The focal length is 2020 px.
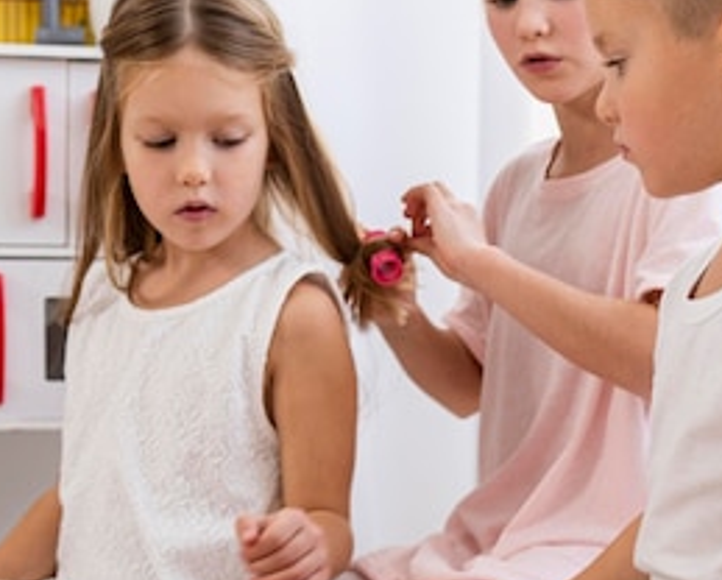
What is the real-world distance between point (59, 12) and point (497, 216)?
94 cm

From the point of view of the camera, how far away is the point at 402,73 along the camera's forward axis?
271 cm

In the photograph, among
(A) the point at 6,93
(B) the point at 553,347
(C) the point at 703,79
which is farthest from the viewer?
(A) the point at 6,93

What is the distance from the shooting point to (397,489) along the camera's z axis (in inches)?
106

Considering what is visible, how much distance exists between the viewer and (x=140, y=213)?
6.25ft

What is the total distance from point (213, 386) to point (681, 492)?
610 mm

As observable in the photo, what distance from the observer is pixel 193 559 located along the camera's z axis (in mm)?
1712

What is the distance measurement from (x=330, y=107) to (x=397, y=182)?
0.44ft

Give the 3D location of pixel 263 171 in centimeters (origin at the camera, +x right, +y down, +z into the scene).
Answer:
(-9, -10, 180)

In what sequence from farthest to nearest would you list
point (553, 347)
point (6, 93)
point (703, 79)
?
point (6, 93) > point (553, 347) > point (703, 79)

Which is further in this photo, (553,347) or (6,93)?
(6,93)

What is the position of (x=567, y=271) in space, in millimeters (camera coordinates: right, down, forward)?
(179, -15, 1772)

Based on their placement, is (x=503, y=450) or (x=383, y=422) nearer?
(x=503, y=450)

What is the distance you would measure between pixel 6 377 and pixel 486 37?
2.70 feet

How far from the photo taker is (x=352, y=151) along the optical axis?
270 centimetres

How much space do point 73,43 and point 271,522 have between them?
1.11 meters

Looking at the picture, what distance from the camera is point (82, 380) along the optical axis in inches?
73.2

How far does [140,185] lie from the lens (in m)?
1.76

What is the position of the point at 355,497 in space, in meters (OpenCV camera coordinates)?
(-0.01, 0.28, 2.68)

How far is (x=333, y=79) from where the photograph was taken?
2701 mm

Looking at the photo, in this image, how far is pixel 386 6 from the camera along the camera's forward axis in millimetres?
2710

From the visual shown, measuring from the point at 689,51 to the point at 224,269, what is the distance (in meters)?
0.71
